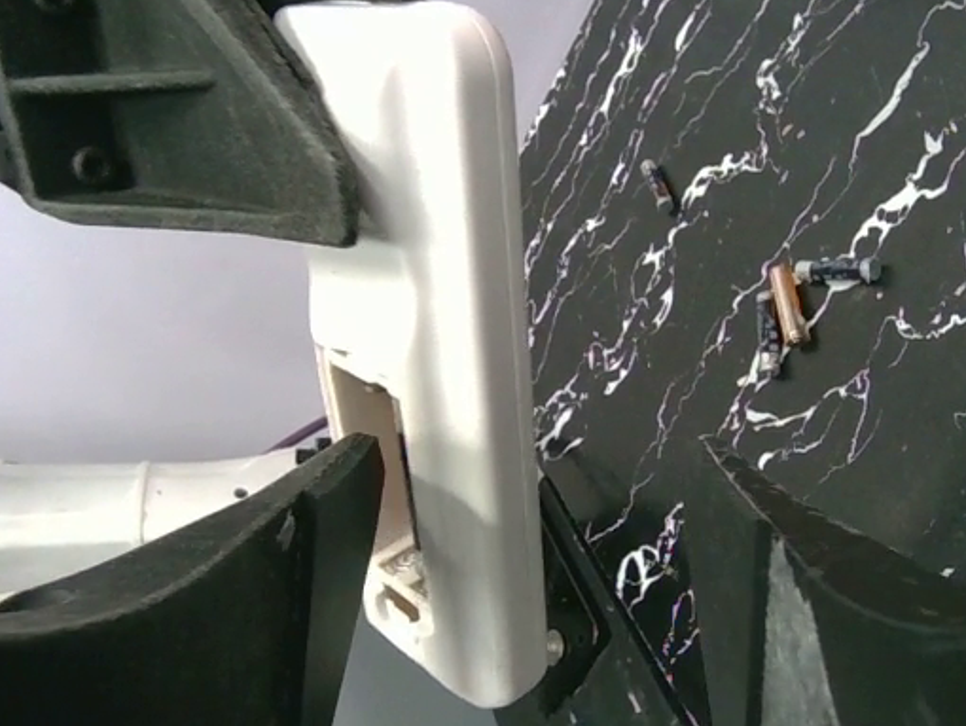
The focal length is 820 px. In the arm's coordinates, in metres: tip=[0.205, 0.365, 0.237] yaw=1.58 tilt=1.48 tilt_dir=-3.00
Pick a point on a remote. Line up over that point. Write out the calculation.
Remote: pixel (430, 254)
Where the gripper would land: (526, 452)
Error right in the image ~ 0.025 m, after correcting for the viewing angle (in raw pixels, the point is left of the landing spot)
Error up in the image ~ 0.014 m
Image right, in the arm's axes = (cos(yaw), sin(yaw)) = (cos(1.58), sin(1.58)) = (-0.009, 1.000)
Image up, in the arm's axes = (-sin(yaw), cos(yaw)) = (-1.000, -0.009)
Move = error right * image right + error up * image up = 0.025 * (-0.009, 1.000) + 0.014 * (-1.000, -0.009) = (-0.014, 0.025) m
New position = tip + move = (0.205, 0.365) + (-0.014, 0.025) = (0.191, 0.390) m
Distance to move = sqrt((-0.014)**2 + 0.025**2) = 0.029 m
Lined up before the move (within 0.02 m)? 0.029 >= 0.02, so no
